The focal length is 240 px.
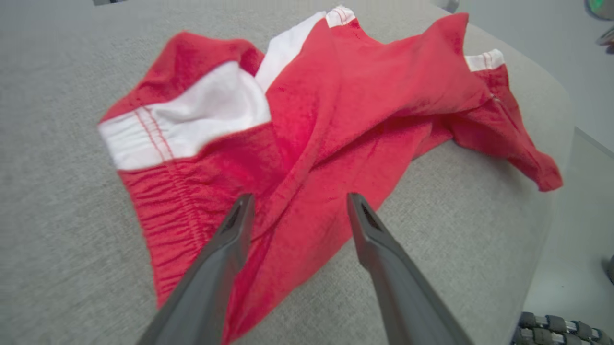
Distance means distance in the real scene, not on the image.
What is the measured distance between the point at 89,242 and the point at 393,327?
0.412ft

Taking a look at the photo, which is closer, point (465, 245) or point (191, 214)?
point (191, 214)

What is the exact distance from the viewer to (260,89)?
0.107m

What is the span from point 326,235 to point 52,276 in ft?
0.394

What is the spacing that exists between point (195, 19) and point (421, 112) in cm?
23.4

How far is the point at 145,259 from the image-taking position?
10.2cm

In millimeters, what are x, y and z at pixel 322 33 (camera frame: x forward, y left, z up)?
(163, -11, 105)

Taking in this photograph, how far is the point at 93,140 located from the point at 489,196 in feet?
0.870

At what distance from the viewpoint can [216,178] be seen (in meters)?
0.105

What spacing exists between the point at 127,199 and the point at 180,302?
0.082m

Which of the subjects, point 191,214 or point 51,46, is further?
point 51,46

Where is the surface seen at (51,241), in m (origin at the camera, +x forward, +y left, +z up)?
(0.097, 0.111, -0.025)

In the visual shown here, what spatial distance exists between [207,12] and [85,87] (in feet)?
0.511

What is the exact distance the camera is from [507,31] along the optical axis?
0.847 m

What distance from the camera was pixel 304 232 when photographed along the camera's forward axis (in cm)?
12.0

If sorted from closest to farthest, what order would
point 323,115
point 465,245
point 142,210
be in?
point 142,210
point 323,115
point 465,245

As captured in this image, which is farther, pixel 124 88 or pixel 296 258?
pixel 124 88

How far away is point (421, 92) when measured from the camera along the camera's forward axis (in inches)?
5.33

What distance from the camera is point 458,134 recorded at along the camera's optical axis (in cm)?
18.8

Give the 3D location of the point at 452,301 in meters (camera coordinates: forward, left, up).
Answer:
(0.127, -0.080, -0.065)

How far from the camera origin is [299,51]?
0.152 metres

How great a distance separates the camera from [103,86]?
151 mm

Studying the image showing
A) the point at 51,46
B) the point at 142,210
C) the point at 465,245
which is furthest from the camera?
the point at 51,46
